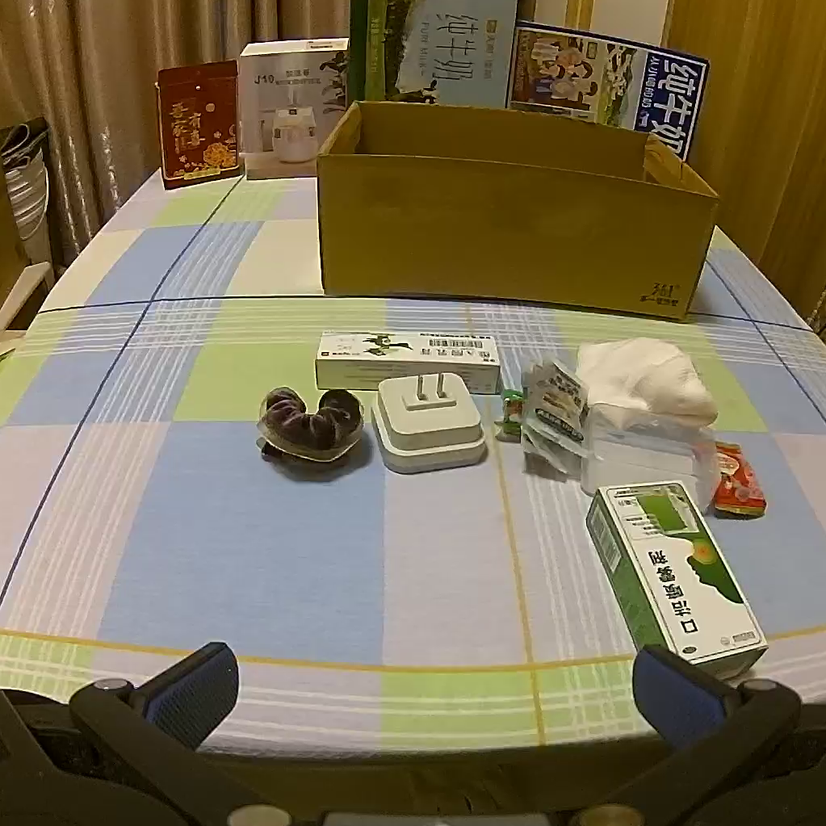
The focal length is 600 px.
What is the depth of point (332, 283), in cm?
49.2
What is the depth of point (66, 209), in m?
1.379
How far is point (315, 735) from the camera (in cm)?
24.6
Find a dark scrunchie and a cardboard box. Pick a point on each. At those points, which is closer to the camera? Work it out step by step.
Dark scrunchie: pixel (324, 429), depth ≈ 33.3 cm
Cardboard box: pixel (432, 199), depth ≈ 43.1 cm
Compare the depths: 33.3 < 43.1
Answer: dark scrunchie
